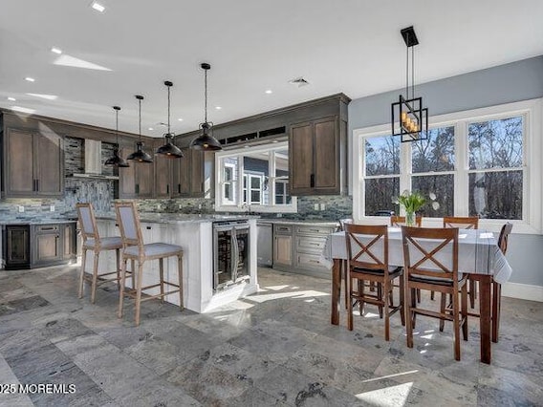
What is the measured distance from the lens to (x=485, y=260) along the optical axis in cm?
222

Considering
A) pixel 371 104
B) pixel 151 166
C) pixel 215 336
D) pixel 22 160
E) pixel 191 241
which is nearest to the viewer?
pixel 215 336

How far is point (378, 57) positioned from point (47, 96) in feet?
16.2

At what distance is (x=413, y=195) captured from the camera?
3.01m

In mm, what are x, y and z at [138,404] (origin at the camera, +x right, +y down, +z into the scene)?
(-793, 1201, 1860)

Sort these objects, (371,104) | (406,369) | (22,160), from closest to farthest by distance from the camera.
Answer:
(406,369) → (371,104) → (22,160)

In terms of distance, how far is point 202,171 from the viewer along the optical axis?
7212 mm

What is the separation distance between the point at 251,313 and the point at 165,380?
51.5 inches

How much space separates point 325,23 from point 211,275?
2869mm

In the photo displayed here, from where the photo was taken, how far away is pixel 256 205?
6568mm

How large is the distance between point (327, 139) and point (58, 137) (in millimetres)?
5306

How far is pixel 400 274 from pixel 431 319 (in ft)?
2.45

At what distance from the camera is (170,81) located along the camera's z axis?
171 inches

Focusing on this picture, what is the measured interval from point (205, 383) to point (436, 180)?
3.95 meters

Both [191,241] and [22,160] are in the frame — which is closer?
[191,241]

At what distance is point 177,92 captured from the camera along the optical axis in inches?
187

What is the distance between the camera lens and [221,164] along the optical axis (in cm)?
725

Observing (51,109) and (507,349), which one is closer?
(507,349)

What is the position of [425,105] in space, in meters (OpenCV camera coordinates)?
(2.24, -1.42, 4.35)

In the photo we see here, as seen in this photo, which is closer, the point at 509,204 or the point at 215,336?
the point at 215,336

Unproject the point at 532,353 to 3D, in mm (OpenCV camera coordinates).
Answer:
(2050, 1179, 2321)

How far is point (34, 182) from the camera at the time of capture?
593 centimetres

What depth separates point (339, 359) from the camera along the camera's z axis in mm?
2312
